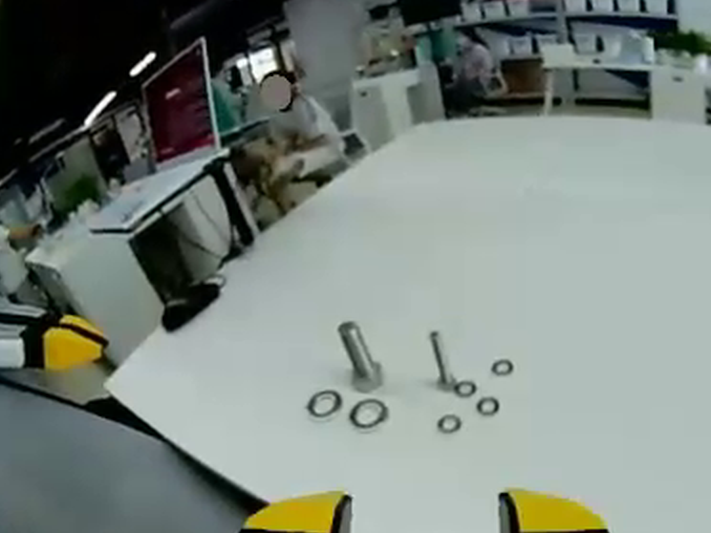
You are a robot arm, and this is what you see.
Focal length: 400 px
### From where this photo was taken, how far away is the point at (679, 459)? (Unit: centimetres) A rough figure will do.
20 centimetres

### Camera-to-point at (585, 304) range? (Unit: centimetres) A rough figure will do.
37 centimetres

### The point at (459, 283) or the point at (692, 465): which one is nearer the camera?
the point at (692, 465)

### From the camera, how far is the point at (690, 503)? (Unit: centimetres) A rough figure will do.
17 centimetres

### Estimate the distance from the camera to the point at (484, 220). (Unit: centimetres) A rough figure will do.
59 centimetres

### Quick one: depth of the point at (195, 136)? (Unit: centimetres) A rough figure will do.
80 centimetres

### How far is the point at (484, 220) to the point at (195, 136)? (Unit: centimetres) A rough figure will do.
62 centimetres

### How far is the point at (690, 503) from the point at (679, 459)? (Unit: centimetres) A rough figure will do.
4 centimetres

